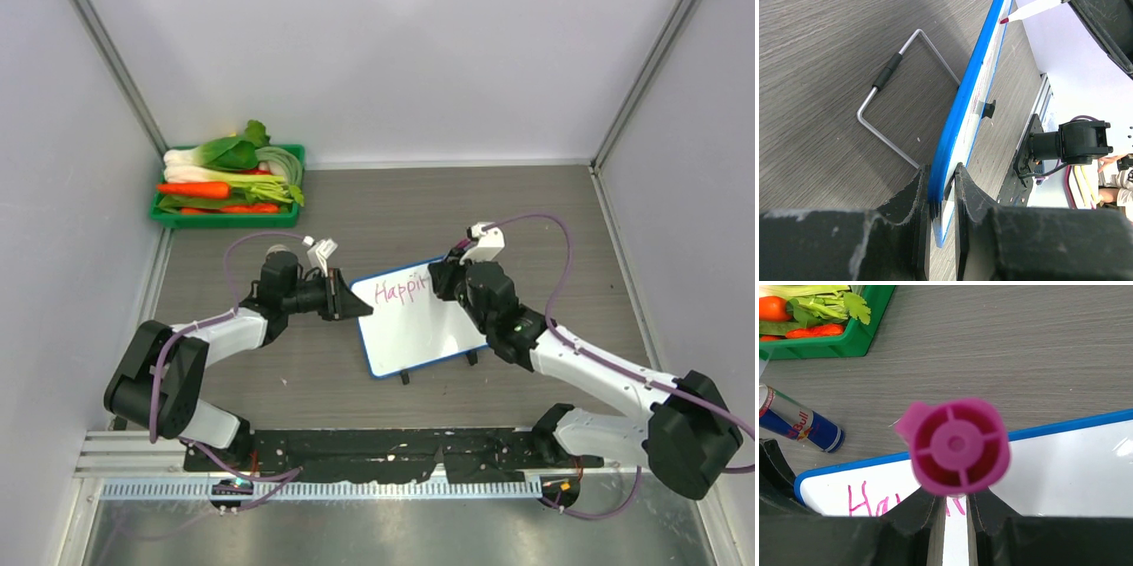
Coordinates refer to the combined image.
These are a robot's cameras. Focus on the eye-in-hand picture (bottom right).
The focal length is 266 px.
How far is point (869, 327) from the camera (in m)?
0.477
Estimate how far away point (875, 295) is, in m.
0.481
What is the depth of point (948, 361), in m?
0.413
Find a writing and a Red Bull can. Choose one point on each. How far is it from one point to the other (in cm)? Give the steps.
Writing: pixel (865, 501), depth ≈ 21.7 cm
Red Bull can: pixel (794, 420), depth ≈ 35.4 cm
Offset in the image plane ≈ 16.6 cm
Depth offset = 35.4 - 21.7 = 13.7 cm
Straight-line distance = √(offset in the image plane² + depth offset²) = √(16.6² + 13.7²) = 21.5 cm
